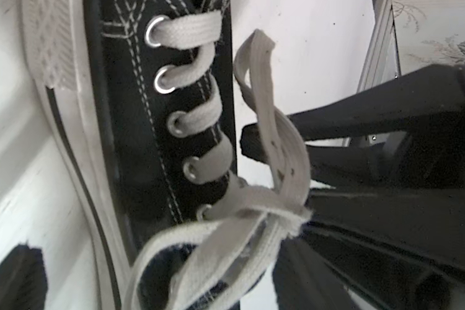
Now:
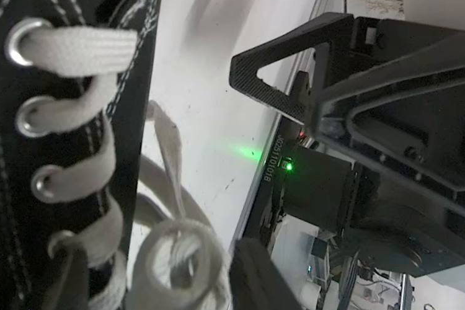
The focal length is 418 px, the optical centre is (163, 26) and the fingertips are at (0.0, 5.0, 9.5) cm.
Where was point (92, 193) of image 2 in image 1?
[207, 128]
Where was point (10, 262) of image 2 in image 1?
[169, 178]
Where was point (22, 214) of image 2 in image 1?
[164, 147]
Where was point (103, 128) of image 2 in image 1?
[210, 83]
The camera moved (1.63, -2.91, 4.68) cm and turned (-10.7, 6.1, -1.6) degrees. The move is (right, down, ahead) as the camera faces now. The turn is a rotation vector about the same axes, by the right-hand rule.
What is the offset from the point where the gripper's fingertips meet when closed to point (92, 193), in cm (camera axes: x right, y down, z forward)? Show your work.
Same point in image 1: (207, 128)
Lens distortion: small
Corrected for the turn = (207, 128) rotated by (10.7, -6.1, 1.6) degrees = (160, 48)
Disparity in y = 48 - 193 = -145 px
Pixels from centre = 48 - 26 = 22 px
Depth = (focal length · move down - pixels from centre · move ahead) / disparity = (418 · (-2.91) - 22 · 4.68) / (-145) = (-1216.38 - 102.96) / (-145) = -1319.34 / (-145) = 9.1 cm
Right of the camera ≈ -1.6 cm
Down from the camera ≈ 3.4 cm
From the fingertips = (right, down, depth) - fingertips = (-1.6, 3.4, 9.1) - (0.0, 5.0, 9.5) = (-1.6, -1.6, -0.4) cm
Between the fingers? maybe
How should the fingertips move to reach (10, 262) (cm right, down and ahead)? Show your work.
Same point in image 1: (169, 178)
Lens distortion: small
Corrected for the turn = (169, 178) rotated by (10.7, -6.1, 1.6) degrees = (122, 94)
Disparity in y = 94 - 262 = -168 px
Pixels from centre = 94 - 26 = 68 px
Depth = (focal length · move down - pixels from centre · move ahead) / disparity = (418 · (-2.91) - 68 · 4.68) / (-168) = (-1216.38 - 318.24) / (-168) = -1534.62 / (-168) = 9.1 cm
Right of the camera ≈ -3.4 cm
Down from the camera ≈ 4.9 cm
From the fingertips = (right, down, depth) - fingertips = (-3.4, 4.9, 9.1) - (0.0, 5.0, 9.5) = (-3.4, -0.1, -0.4) cm
Between the fingers? maybe
